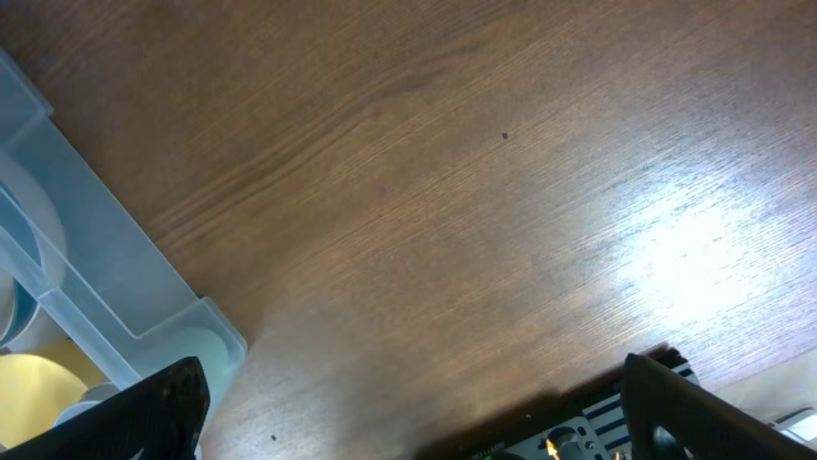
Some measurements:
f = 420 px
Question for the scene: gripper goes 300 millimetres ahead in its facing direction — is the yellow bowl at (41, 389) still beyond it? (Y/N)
N.
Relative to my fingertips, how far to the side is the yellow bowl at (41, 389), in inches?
left 12.5
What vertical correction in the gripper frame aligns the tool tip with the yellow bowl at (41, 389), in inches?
down 8.1
